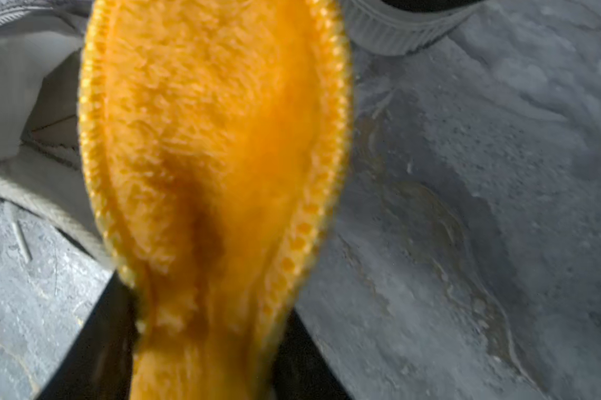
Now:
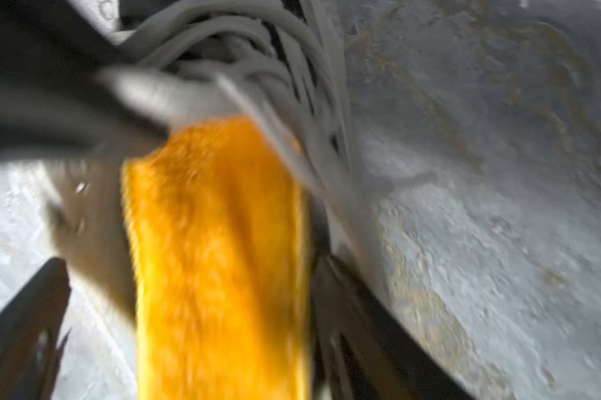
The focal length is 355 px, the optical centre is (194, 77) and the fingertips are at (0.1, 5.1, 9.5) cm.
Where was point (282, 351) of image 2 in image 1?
out of view
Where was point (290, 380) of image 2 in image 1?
out of view
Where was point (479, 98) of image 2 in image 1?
[382, 245]
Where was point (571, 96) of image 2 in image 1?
[449, 249]
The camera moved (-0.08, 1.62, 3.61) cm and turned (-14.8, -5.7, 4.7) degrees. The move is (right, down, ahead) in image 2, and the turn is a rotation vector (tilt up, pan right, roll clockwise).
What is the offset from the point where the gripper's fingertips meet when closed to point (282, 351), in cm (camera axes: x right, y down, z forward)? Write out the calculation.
Match in image 1: out of view, so can't triangulate
Depth by eye ≈ 9.5 cm
Right of the camera ≈ 2.4 cm
Down from the camera ≈ 6.9 cm
From the fingertips = (right, down, depth) - fingertips = (2.4, 6.9, 9.5) - (0.1, 5.1, 9.5) = (2.3, 1.8, 0.0) cm
Would closing now pinch that exact spot? maybe
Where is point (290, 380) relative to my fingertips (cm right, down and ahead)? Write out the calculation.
Match in image 1: out of view, so can't triangulate
Depth by eye ≈ 9.5 cm
Right of the camera ≈ 2.6 cm
Down from the camera ≈ 7.6 cm
From the fingertips = (right, down, depth) - fingertips = (2.6, 7.6, 9.5) - (0.1, 5.1, 9.5) = (2.5, 2.5, 0.0) cm
Would closing now pinch that exact spot? no
